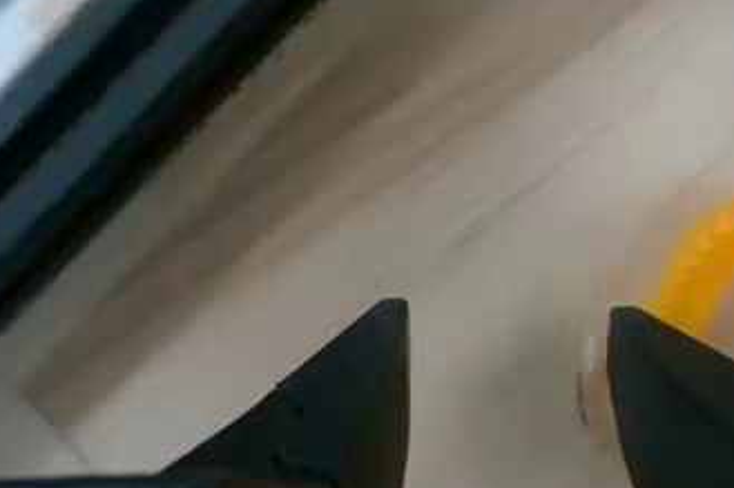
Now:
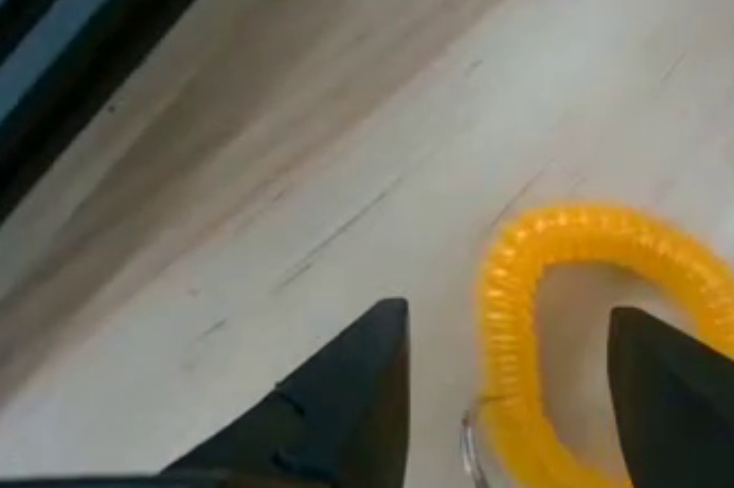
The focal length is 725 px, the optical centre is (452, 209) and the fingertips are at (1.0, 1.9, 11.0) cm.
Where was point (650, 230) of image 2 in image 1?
out of view
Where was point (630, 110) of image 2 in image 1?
out of view
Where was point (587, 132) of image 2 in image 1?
out of view
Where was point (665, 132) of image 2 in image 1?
out of view
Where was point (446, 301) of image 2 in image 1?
[620, 279]
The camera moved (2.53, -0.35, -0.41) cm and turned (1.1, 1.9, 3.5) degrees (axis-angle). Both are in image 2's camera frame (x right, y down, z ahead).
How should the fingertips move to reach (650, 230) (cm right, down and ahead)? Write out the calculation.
In image 1: out of view, so can't triangulate
Depth by eye: about 11.7 cm
Right of the camera = (x - centre x) * depth / focal length = (650 - 452) * 11.7 / 725 = 3.2 cm
Down from the camera = (y - centre y) * depth / focal length = (230 - 209) * 11.7 / 725 = 0.3 cm
From the fingertips = (right, down, depth) - fingertips = (3.2, 0.3, 11.7) - (1.0, 1.9, 11.0) = (2.2, -1.6, 0.7) cm
Between the fingers? maybe
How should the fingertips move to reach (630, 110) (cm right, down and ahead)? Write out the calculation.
In image 1: out of view, so can't triangulate
Depth by eye: about 12.5 cm
Right of the camera = (x - centre x) * depth / focal length = (630 - 452) * 12.5 / 725 = 3.1 cm
Down from the camera = (y - centre y) * depth / focal length = (110 - 209) * 12.5 / 725 = -1.7 cm
From the fingertips = (right, down, depth) - fingertips = (3.1, -1.7, 12.5) - (1.0, 1.9, 11.0) = (2.1, -3.6, 1.5) cm
Between the fingers? no
